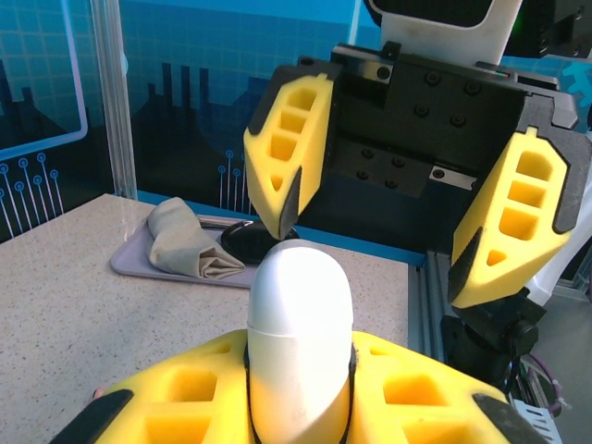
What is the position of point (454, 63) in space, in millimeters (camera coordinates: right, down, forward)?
(66, -66, 149)

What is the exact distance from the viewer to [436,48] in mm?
151

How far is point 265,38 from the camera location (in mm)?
677

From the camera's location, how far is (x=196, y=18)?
695mm

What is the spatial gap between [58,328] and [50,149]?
1.280 ft

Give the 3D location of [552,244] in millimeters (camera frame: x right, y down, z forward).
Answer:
(80, 7, 111)

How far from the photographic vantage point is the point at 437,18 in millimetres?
129

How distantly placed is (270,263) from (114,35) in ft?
2.806

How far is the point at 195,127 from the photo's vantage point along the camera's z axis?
79.2 cm

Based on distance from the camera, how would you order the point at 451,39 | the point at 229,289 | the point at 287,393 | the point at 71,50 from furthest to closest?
the point at 71,50, the point at 229,289, the point at 451,39, the point at 287,393

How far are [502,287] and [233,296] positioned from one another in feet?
1.602

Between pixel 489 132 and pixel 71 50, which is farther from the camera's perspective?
pixel 71 50

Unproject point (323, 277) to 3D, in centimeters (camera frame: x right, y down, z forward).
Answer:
(0.5, 1.1, 7.1)

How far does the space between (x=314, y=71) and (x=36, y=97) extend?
706 millimetres

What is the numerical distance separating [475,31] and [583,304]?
0.715m

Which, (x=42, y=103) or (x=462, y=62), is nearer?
(x=462, y=62)

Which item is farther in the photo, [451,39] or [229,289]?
[229,289]

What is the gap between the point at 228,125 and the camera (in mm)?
769

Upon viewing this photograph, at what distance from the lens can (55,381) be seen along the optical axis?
404 mm

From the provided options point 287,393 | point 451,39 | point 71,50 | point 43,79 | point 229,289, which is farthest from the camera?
point 71,50

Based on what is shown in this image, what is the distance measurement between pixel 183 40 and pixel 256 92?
0.594ft

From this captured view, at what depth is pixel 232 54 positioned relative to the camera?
0.705 meters

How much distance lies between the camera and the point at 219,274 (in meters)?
0.594
